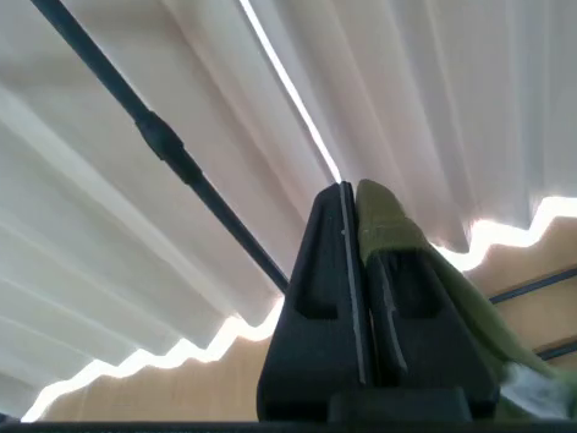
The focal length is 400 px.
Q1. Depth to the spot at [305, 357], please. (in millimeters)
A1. Maybe 76 mm.

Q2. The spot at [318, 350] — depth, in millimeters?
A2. It's about 77 mm away.

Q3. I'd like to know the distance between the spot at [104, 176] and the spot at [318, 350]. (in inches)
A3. I get 31.4 in.

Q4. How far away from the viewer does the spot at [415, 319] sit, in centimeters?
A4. The camera is 8.2 cm from the spot at [415, 319].

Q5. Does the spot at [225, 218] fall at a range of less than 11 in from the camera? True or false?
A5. False

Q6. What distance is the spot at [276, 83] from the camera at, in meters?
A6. About 0.668 m from the camera.

